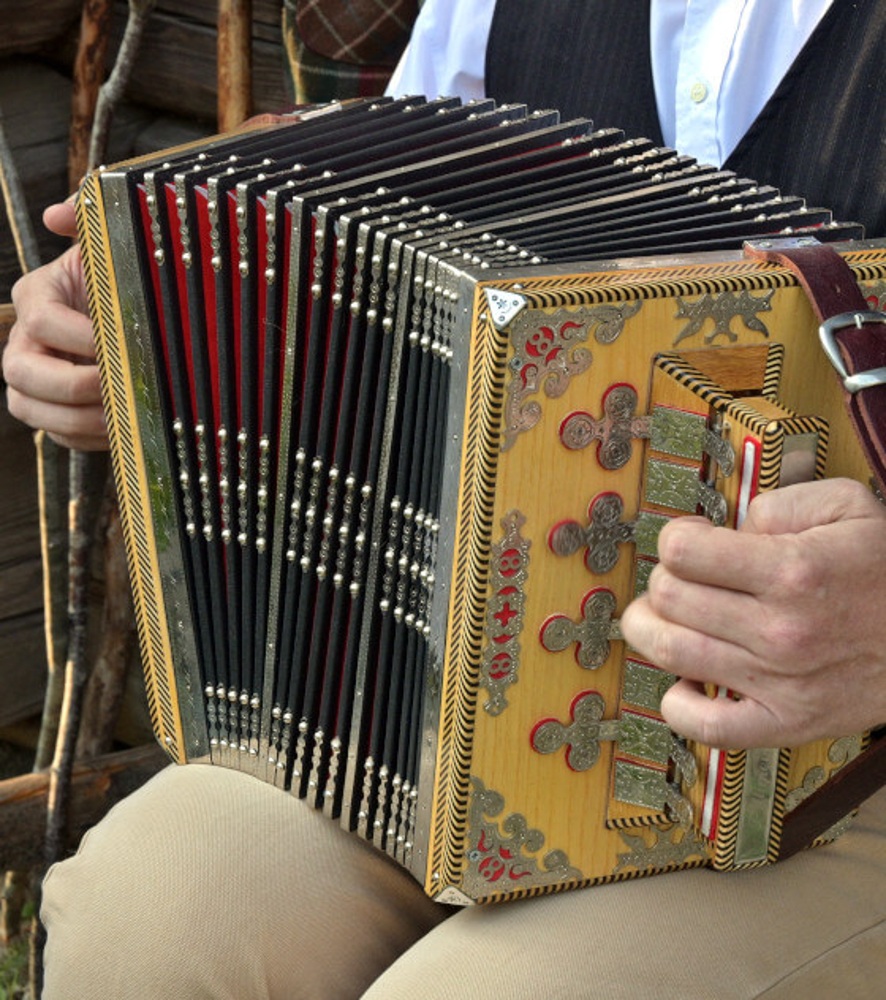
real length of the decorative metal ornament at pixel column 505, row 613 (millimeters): 85
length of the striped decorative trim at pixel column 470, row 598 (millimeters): 247
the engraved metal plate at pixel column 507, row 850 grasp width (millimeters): 47
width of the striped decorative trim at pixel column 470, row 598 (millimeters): 14
